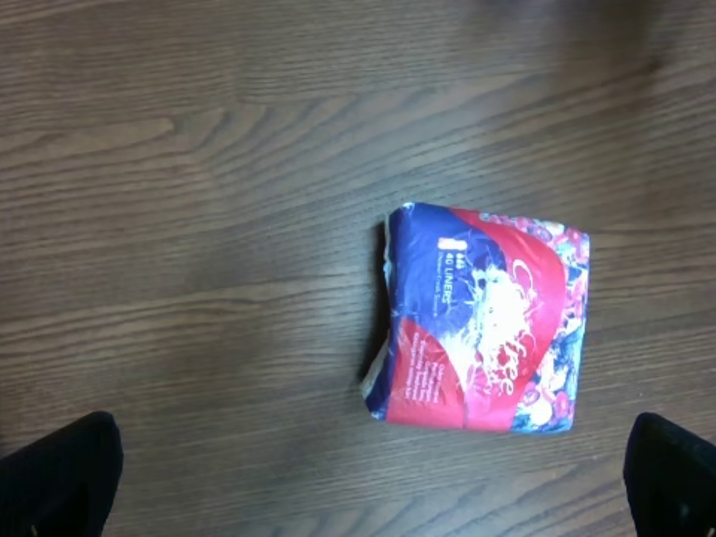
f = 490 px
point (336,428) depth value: 331 mm.
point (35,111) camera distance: 334 mm.
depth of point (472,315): 279 mm.
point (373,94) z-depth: 349 mm.
